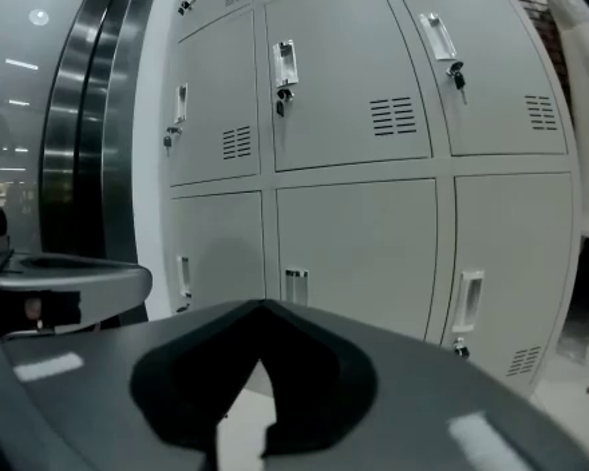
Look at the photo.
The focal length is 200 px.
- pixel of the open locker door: can't see any open locker door
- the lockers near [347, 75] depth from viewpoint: 0.277 metres
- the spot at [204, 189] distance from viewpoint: 0.401 metres
